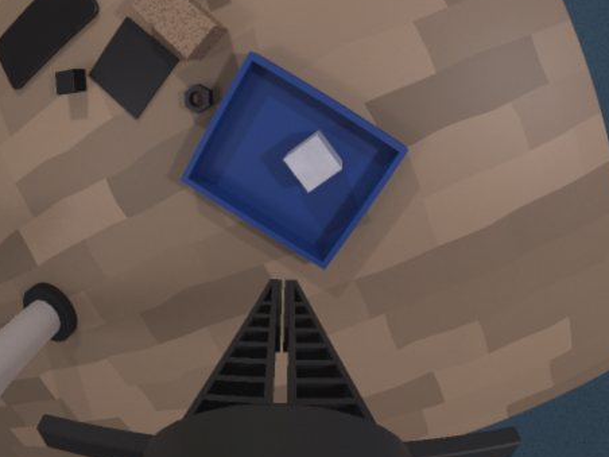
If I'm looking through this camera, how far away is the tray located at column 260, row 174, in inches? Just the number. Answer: 16.3
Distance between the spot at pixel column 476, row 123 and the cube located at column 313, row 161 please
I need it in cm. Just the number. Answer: 16.8
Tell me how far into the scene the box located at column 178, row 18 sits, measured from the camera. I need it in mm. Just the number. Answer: 328
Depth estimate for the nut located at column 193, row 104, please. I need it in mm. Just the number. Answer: 389
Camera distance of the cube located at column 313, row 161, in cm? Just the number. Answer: 36.5
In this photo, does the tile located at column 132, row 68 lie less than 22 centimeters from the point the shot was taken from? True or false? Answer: False
